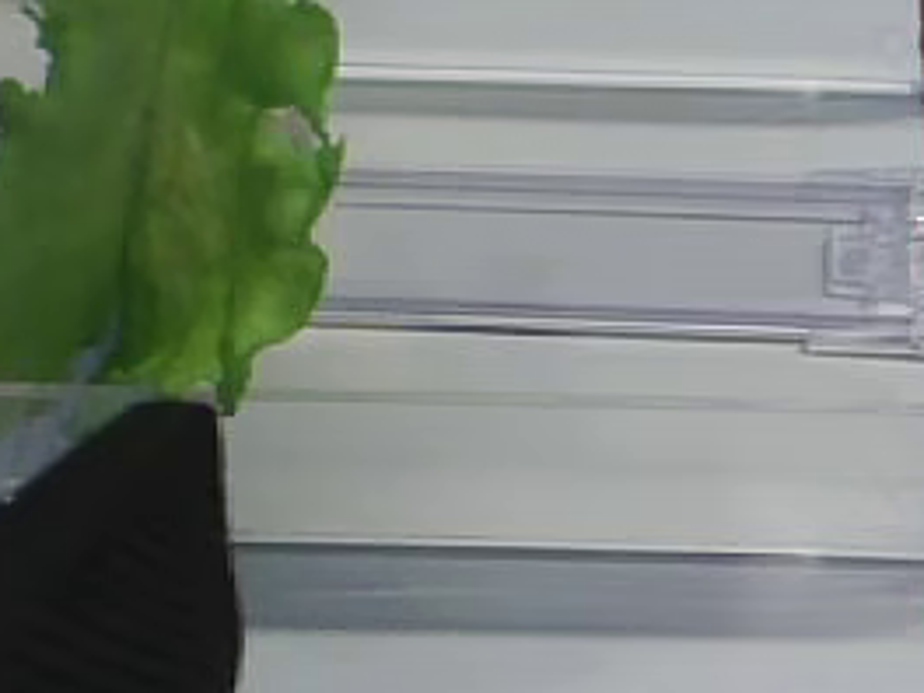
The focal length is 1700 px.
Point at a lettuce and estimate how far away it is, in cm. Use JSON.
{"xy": [134, 225], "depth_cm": 28.5}
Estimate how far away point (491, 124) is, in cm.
35.6
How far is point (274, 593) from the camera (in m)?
0.297
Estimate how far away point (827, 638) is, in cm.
29.1
